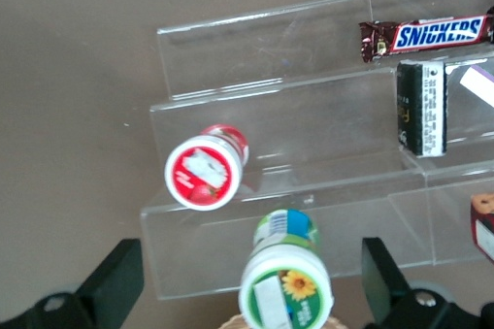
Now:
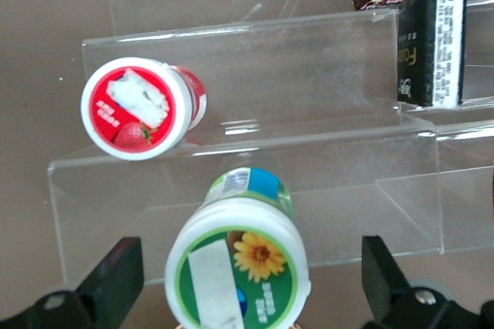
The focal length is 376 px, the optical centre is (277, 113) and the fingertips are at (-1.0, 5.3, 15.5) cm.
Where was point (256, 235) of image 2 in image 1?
[295, 272]
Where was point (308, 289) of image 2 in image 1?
[331, 303]
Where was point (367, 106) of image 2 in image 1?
[375, 146]
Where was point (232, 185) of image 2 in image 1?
[275, 228]
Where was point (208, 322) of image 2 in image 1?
[268, 326]
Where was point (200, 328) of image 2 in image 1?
out of view
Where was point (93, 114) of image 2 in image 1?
[174, 180]
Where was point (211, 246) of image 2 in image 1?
[268, 280]
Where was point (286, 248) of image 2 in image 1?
[315, 280]
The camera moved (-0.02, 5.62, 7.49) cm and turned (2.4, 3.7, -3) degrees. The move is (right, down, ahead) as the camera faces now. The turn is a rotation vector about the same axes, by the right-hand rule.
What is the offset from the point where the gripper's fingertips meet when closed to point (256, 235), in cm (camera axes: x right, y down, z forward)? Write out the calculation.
Match in image 1: (295, 272)
Lens distortion: small
Corrected for the turn = (295, 272) rotated by (-2.4, -3.7, 3) degrees = (262, 291)
Disparity in y = 291 - 235 = 56 px
Pixels from centre = 291 - 113 = 178 px
Depth = (focal length * move down - pixels from centre * move ahead) / disparity = (376 * 5.62 - 178 * 7.49) / 56 = (2113.12 - 1333.22) / 56 = 779.9 / 56 = 13.9 cm
Right of the camera = (x - centre x) * depth / focal length = (256 - 277) * 13.9 / 376 = -0.8 cm
Down from the camera = (y - centre y) * depth / focal length = (235 - 113) * 13.9 / 376 = 4.5 cm
From the fingertips = (right, down, depth) - fingertips = (-0.8, 4.5, 13.9) - (-1.0, 5.3, 15.5) = (0.2, -0.8, -1.6) cm
Between the fingers? yes
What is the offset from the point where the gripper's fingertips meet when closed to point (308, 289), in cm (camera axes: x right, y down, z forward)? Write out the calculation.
Match in image 1: (331, 303)
Lens distortion: small
Corrected for the turn = (331, 303) rotated by (-2.4, -3.7, 3) degrees = (297, 324)
Disparity in y = 324 - 289 = 35 px
Pixels from centre = 324 - 113 = 211 px
Depth = (focal length * move down - pixels from centre * move ahead) / disparity = (376 * 5.62 - 211 * 7.49) / 35 = (2113.12 - 1580.39) / 35 = 532.73 / 35 = 15.2 cm
Right of the camera = (x - centre x) * depth / focal length = (308 - 277) * 15.2 / 376 = 1.3 cm
Down from the camera = (y - centre y) * depth / focal length = (289 - 113) * 15.2 / 376 = 7.1 cm
From the fingertips = (right, down, depth) - fingertips = (1.3, 7.1, 15.2) - (-1.0, 5.3, 15.5) = (2.3, 1.8, -0.3) cm
Between the fingers? no
